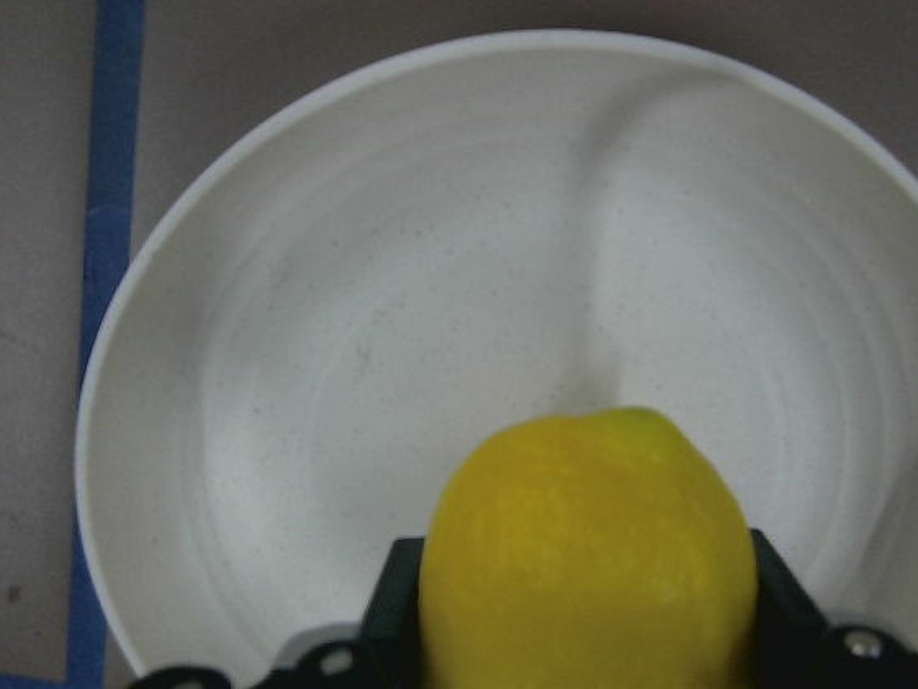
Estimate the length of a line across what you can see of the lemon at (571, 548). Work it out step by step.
Physical size ≈ 5.7 cm
Opposite edges: (424, 548), (751, 548)
Size in pixels = 751 - 424 = 327 px
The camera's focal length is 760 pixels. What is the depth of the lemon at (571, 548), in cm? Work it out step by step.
Depth = focal length · physical size / size in pixels = 760 · 5.7 / 327 = 13.2 cm
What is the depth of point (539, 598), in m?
0.120
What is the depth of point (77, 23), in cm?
15.9
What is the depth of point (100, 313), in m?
0.175
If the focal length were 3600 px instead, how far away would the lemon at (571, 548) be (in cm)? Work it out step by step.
Depth = focal length · physical size / size in pixels = 3600 · 5.7 / 327 = 62.8 cm
